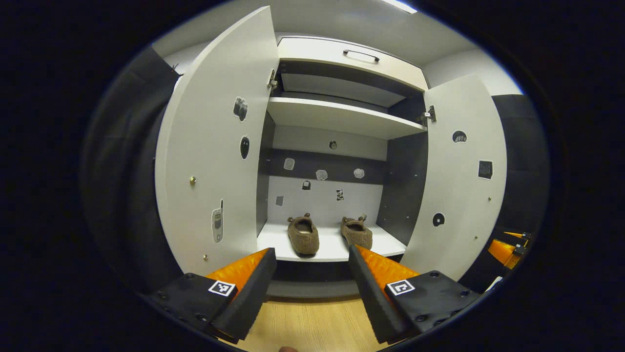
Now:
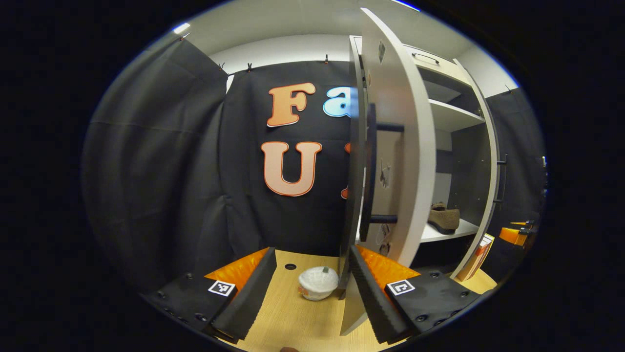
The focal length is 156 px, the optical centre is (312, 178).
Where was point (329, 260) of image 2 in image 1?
hidden
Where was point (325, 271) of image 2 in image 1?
hidden
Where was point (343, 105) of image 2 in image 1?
hidden
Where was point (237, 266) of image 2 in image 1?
on the gripper
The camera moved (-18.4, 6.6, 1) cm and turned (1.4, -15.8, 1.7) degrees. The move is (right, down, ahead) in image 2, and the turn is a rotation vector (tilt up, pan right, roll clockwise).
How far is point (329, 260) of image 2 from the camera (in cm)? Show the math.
Same point in image 1: hidden, so can't triangulate
Depth ≈ 74.7 cm
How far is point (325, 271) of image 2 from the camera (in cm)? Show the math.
Same point in image 1: hidden, so can't triangulate
Depth ≈ 43.1 cm
